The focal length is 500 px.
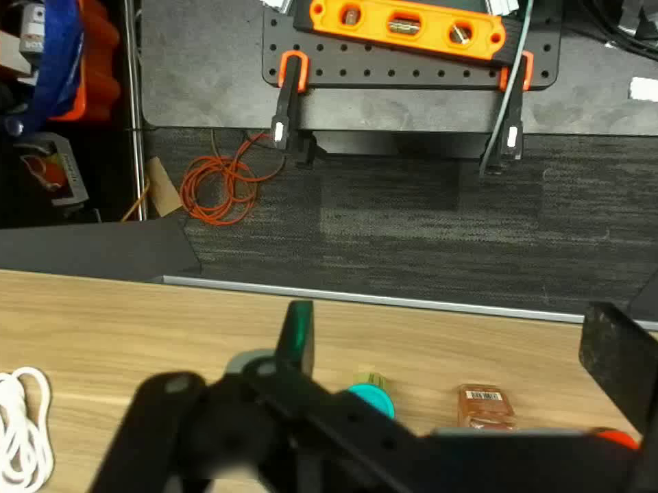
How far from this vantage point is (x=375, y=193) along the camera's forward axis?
155.2 cm

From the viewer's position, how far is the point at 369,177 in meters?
1.552

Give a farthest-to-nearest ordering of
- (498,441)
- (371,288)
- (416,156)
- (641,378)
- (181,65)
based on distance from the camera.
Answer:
1. (371,288)
2. (416,156)
3. (181,65)
4. (641,378)
5. (498,441)

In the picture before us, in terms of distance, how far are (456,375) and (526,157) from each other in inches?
45.18

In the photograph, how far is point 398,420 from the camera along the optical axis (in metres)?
0.487

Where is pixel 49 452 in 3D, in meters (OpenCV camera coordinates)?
(-0.300, 0.223, 0.558)

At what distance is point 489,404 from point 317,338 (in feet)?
0.558

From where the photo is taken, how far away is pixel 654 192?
1.382 meters

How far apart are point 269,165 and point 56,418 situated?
45.35 inches

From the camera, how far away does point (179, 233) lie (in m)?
1.623

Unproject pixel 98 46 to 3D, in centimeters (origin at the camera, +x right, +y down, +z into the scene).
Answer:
(-65.3, -57.0, 146.9)

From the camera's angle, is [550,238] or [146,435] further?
[550,238]

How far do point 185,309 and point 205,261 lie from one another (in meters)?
1.195

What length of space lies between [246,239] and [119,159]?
0.458m

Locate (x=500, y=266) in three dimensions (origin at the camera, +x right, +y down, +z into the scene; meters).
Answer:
(0.514, 0.059, 1.483)

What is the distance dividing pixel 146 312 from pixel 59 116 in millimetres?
1084

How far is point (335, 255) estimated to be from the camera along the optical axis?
62.77 inches

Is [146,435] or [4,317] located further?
[4,317]

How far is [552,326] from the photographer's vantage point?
17.81 inches

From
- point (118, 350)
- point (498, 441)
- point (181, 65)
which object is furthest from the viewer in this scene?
point (181, 65)

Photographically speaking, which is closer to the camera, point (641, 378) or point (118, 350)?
point (641, 378)

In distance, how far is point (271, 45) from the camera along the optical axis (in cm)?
60.6

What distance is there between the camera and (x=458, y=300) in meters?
1.515
